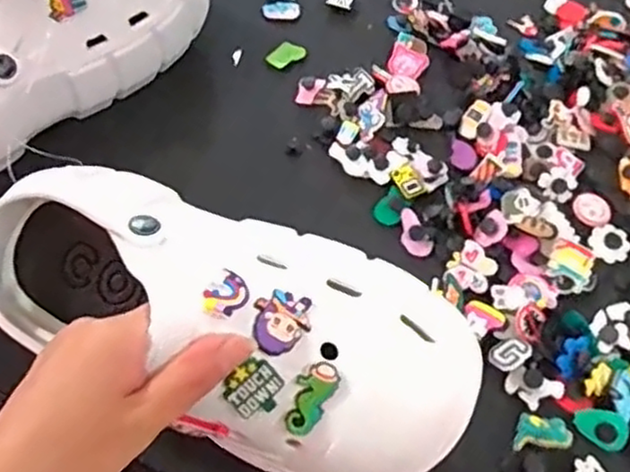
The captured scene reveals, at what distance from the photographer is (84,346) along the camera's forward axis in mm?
290

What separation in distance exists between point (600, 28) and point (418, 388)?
40.5cm

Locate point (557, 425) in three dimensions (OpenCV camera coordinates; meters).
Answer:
(0.142, 0.110, 0.432)

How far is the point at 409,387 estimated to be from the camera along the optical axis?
326 mm

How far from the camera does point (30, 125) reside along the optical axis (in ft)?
1.554

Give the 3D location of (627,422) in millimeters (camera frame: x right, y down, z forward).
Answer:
(182, 107, 430)

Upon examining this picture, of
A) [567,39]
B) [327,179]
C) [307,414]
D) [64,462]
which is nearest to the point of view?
[64,462]

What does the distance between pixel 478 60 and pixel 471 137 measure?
0.254 feet

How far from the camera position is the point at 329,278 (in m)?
0.354

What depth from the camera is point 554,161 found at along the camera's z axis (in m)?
0.528

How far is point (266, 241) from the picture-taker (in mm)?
373

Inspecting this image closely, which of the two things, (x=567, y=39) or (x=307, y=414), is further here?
(x=567, y=39)

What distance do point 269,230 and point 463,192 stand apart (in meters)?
0.174

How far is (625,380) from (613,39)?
28.8cm

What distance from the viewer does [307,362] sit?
32.1cm

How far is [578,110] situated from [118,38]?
35.0 cm

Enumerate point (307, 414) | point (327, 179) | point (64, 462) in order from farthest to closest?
1. point (327, 179)
2. point (307, 414)
3. point (64, 462)

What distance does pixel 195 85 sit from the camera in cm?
54.8

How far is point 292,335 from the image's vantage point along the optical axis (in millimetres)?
320

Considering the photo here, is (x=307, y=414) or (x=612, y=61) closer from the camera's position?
(x=307, y=414)

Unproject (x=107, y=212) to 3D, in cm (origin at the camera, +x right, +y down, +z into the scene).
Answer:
(-10.4, -1.2, 35.1)

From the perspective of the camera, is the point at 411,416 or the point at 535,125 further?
the point at 535,125

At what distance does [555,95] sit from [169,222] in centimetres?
33.5
